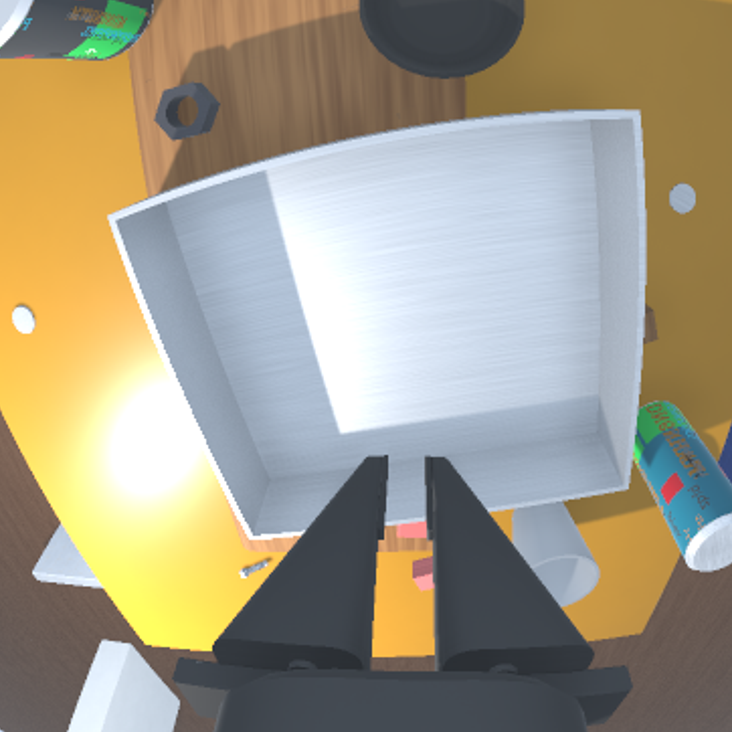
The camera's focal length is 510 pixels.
The coin at x=682, y=199 or the bowl at x=441, y=7, which one's closer? bowl
For the cup at x=555, y=540 and the can at x=690, y=490, how much farther from the camera is the first? I need it in millimeters. A rough figure will do. 77
Kindly provide the distance between the can at x=690, y=490 and the bowl at x=441, y=7. I need it in millimeters. A rough figure will do. 324
Distance of the bin at x=407, y=312 from the lens? I need it in millimeters. A rough figure will do. 328
Which is closer to the camera if you compare the point at x=136, y=375 and the point at x=314, y=217? point at x=314, y=217
From the camera, how far is the nut at x=172, y=104? I need it in millimeters. A rough figure will do. 264
Give the 3D distance separating the point at x=136, y=375 and the nut at x=172, y=104. I need it in millimeters. A rough figure will do. 202
